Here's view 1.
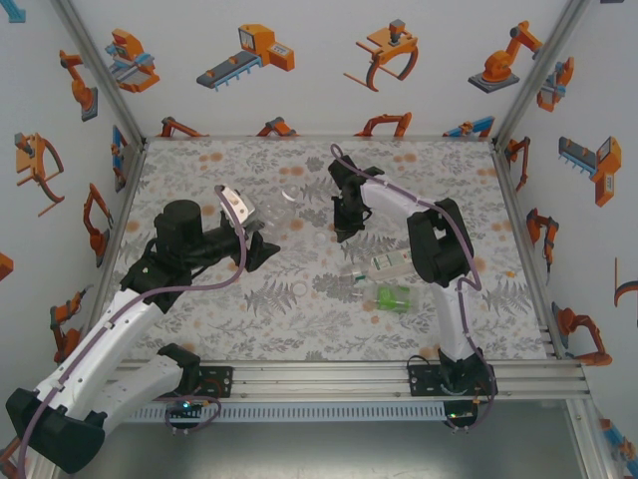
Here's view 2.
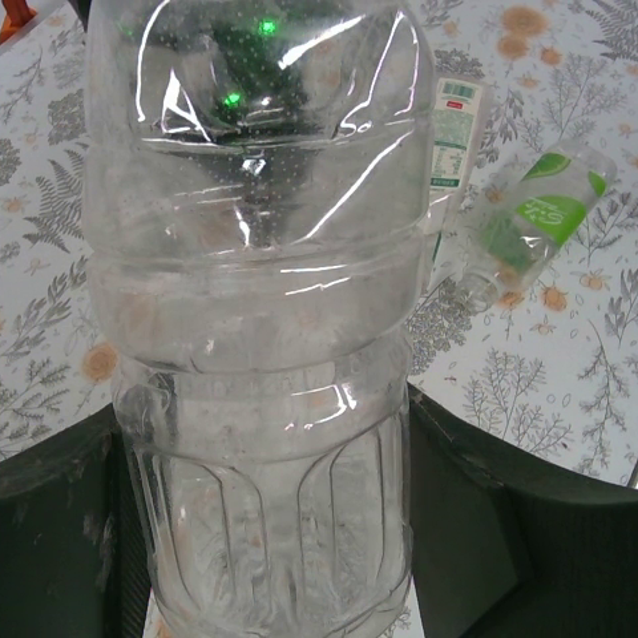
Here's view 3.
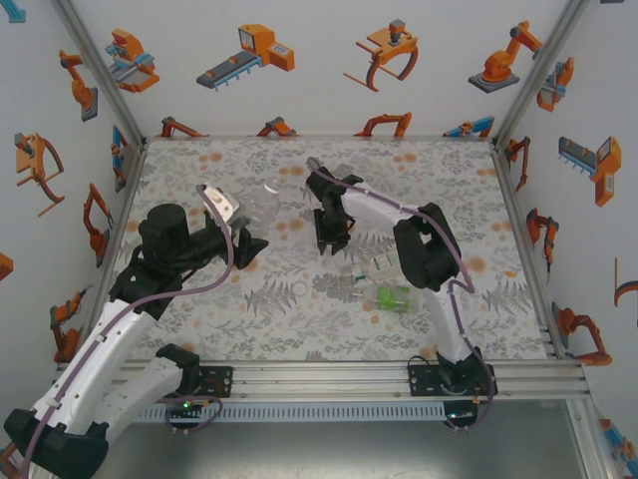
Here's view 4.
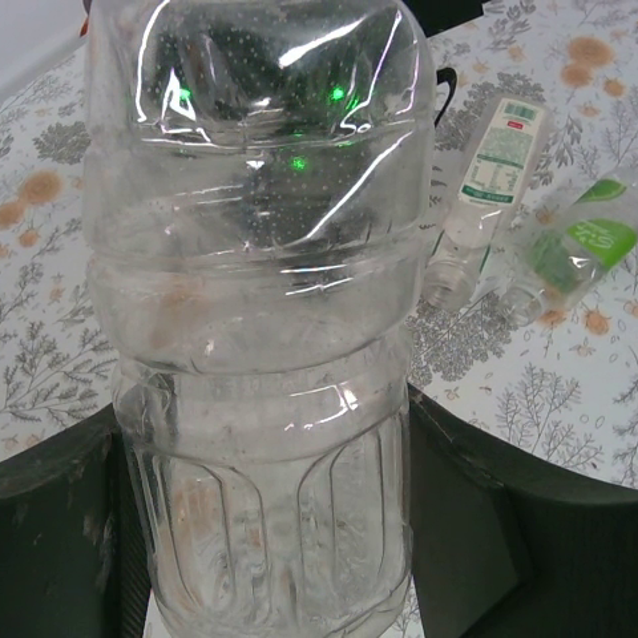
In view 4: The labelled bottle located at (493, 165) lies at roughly forty-two centimetres from the camera.
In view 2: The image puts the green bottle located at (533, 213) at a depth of thirty-eight centimetres.
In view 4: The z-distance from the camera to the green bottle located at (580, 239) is thirty-nine centimetres.
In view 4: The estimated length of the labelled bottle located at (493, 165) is nineteen centimetres.
